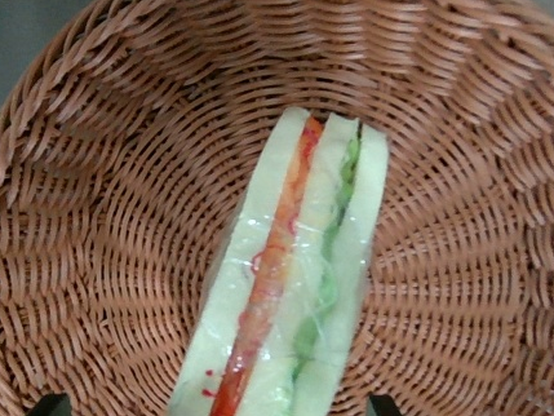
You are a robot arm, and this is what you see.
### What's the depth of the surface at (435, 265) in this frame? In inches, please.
It's roughly 9.3 inches from the lens.

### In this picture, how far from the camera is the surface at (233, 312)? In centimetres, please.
Roughly 16.0 centimetres.

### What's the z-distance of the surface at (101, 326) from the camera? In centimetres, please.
The camera is 25.6 centimetres from the surface at (101, 326).

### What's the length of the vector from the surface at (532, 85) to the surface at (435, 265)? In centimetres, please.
approx 8.7 centimetres

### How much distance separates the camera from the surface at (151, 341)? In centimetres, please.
It's 25.5 centimetres away.

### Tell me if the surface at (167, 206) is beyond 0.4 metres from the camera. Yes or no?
No.

